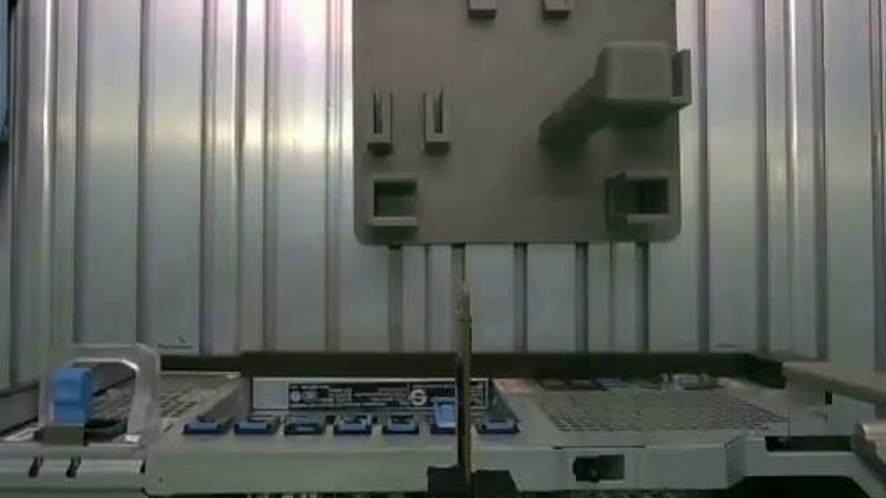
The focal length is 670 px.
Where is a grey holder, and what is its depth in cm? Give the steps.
Pixel: (523, 73)
Edge pixels: (354, 72), (689, 67)
Size in pixels = √((689 − 354)² + (72 − 67)²) = 335 px
Actual size ≈ 20.1 cm
Distance from the camera = focal length × actual size ÷ size in pixels = 670 × 20.1 ÷ 335 = 40.2 cm
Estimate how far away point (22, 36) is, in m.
0.422
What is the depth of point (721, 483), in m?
0.257
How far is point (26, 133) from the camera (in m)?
0.420
